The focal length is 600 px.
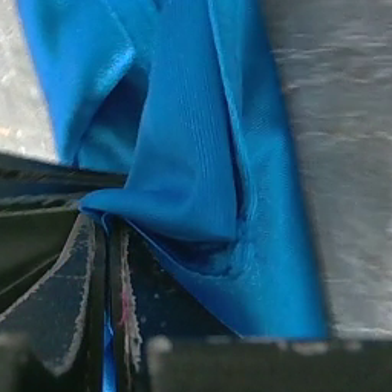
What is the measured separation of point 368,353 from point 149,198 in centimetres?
10.9

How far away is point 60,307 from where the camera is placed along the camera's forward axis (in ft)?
0.287

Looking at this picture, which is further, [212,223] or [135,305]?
[212,223]

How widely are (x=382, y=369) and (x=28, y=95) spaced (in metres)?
0.232

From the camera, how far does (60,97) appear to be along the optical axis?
0.187m

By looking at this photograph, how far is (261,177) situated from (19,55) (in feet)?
0.444

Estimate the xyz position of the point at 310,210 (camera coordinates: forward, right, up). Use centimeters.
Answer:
(15.8, 2.8, -0.3)

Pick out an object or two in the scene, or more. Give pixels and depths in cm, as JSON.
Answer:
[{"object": "cloth", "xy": [193, 80], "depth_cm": 14.2}]

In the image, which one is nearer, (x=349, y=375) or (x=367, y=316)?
(x=349, y=375)

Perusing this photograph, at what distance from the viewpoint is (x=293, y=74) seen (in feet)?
0.468

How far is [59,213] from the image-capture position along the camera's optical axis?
0.144 meters

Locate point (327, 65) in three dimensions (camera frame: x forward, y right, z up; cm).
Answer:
(13.5, 2.9, 2.9)

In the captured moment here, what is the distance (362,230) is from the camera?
149 millimetres

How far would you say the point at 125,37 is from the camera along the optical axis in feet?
0.538

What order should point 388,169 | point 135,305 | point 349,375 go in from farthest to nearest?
point 388,169, point 135,305, point 349,375

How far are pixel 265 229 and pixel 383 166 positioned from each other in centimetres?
3.3

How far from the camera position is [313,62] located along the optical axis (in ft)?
0.451

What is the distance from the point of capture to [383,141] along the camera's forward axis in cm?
13.4
